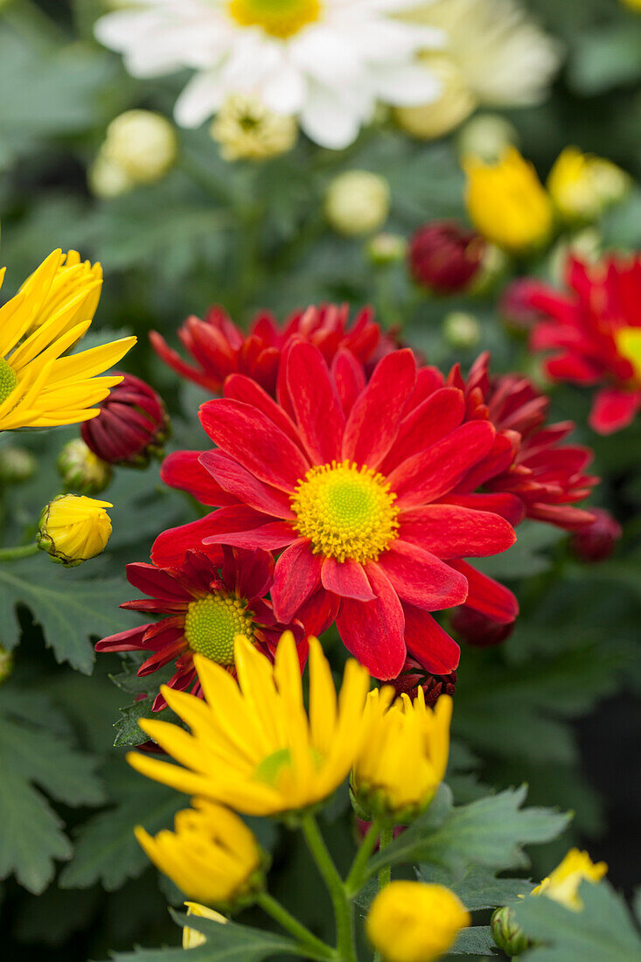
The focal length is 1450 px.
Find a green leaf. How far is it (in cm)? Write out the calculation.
Position in the image: (474, 833)
Edge pixels: (370, 862), (567, 816)
Size in the image = √((567 - 370)² + (862 - 816)²) = 202 px
Physical size ≈ 2.8 cm
Depth = focal length × physical size / size in the image = 1450 × 2.8 / 202 = 20.1 cm
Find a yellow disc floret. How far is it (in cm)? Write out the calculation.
Position in the image: (345, 512)
Edge pixels: (299, 482), (392, 540)
Size in the image = √((392 - 299)² + (540 - 482)²) = 110 px
Physical size ≈ 1.8 cm
Depth = focal length × physical size / size in the image = 1450 × 1.8 / 110 = 23.7 cm
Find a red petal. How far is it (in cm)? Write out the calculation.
Position in the image: (379, 410)
Edge pixels: (356, 463), (407, 348)
Size in the image = √((407 - 356)² + (463 - 348)²) = 126 px
Physical size ≈ 2.1 cm
Depth = focal length × physical size / size in the image = 1450 × 2.1 / 126 = 24.2 cm
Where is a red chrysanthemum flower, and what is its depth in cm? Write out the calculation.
Position in the image: (348, 498)
Edge pixels: (227, 380), (456, 645)
Size in the image = √((456 - 227)² + (645 - 380)²) = 350 px
Physical size ≈ 5.7 cm
Depth = focal length × physical size / size in the image = 1450 × 5.7 / 350 = 23.6 cm
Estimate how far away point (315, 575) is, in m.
0.229
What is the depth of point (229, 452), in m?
0.231
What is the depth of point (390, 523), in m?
0.238
